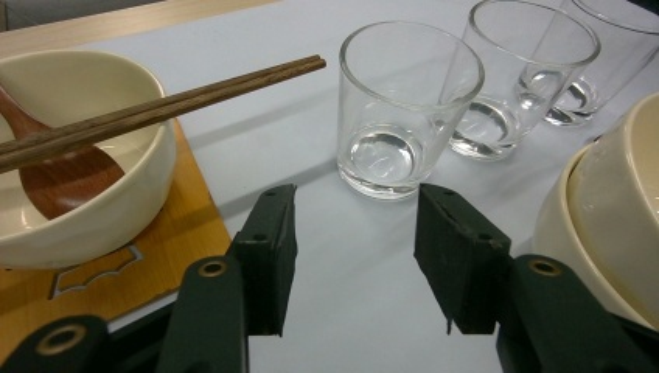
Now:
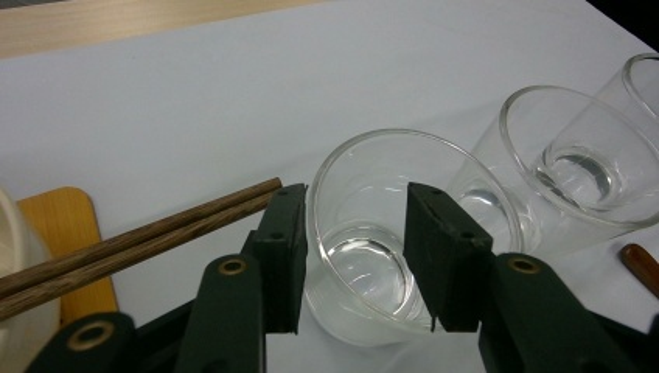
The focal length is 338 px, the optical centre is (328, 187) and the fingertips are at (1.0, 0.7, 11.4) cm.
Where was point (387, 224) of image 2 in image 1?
[401, 123]
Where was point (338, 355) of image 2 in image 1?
[365, 206]
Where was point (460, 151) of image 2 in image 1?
[452, 37]
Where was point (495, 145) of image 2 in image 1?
[477, 39]
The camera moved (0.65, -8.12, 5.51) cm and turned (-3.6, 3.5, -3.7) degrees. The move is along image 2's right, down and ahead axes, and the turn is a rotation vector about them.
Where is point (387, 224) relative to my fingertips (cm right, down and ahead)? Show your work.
Same point in image 1: (401, 123)
Lens distortion: small
With the camera's turn undone = (401, 123) rotated by (3.6, -3.5, 3.7) degrees = (385, 106)
Disparity in y = 106 - 224 = -118 px
Pixels from centre = 106 - 187 = -81 px
Depth = (focal length * move down - pixels from centre * move ahead) / disparity = (338 * (-8.12) - (-81) * 5.51) / (-118) = (-2744.56 - (-446.31)) / (-118) = -2298.25 / (-118) = 19.5 cm
Right of the camera = (x - centre x) * depth / focal length = (387 - 328) * 19.5 / 338 = 3.4 cm
Down from the camera = (y - centre y) * depth / focal length = (224 - 187) * 19.5 / 338 = 2.1 cm
From the fingertips = (right, down, depth) - fingertips = (3.4, 2.1, 19.5) - (1.0, 0.7, 11.4) = (2.4, 1.4, 8.1) cm
Would closing now pinch that exact spot? no
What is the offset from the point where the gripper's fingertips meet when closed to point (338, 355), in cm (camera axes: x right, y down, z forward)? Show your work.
Same point in image 1: (365, 206)
Lens distortion: small
With the camera's turn undone = (365, 206) rotated by (3.6, -3.5, 3.7) degrees = (344, 186)
Disparity in y = 186 - 355 = -169 px
Pixels from centre = 186 - 187 = -1 px
Depth = (focal length * move down - pixels from centre * move ahead) / disparity = (338 * (-8.12) - (-1) * 5.51) / (-169) = (-2744.56 - (-5.51)) / (-169) = -2739.05 / (-169) = 16.2 cm
Right of the camera = (x - centre x) * depth / focal length = (338 - 328) * 16.2 / 338 = 0.5 cm
Down from the camera = (y - centre y) * depth / focal length = (355 - 187) * 16.2 / 338 = 8.1 cm
From the fingertips = (right, down, depth) - fingertips = (0.5, 8.1, 16.2) - (1.0, 0.7, 11.4) = (-0.5, 7.4, 4.8) cm
Would closing now pinch that exact spot? no
